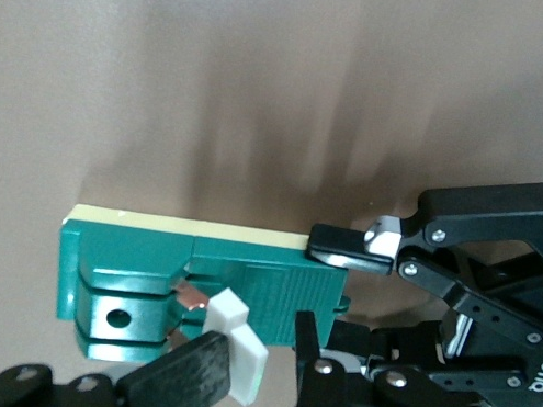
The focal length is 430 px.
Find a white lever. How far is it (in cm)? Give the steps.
Position in the image: (237, 343)
Opposite edges: (216, 295), (256, 394)
Size in pixels = √((256 - 216)² + (394 - 295)²) = 107 px
True size ≈ 3.6 cm
Distance from the camera = focal length × true size / size in pixels = 430 × 3.6 / 107 = 14.5 cm
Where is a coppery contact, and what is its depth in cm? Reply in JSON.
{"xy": [194, 298], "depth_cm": 16.4}
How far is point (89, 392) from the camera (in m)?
0.11
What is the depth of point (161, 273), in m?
0.15
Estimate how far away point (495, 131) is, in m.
0.20
